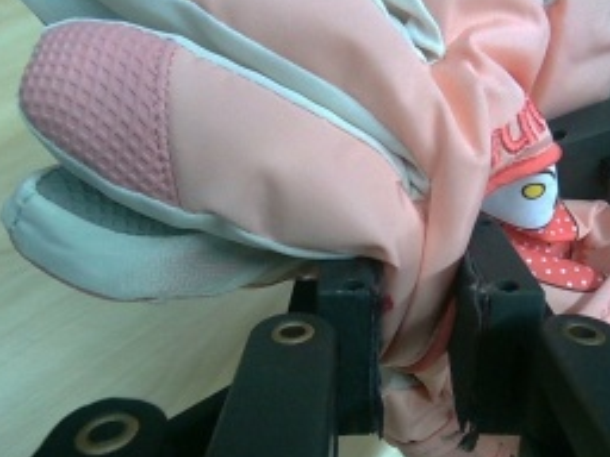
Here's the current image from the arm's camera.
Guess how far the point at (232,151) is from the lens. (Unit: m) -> Approximately 0.075m
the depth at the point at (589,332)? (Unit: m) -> Approximately 0.064m
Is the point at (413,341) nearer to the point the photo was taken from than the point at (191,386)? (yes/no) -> Yes
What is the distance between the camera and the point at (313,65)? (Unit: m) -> Approximately 0.074m
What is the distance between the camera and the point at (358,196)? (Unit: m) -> Approximately 0.076m
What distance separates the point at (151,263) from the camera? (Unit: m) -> Approximately 0.086m
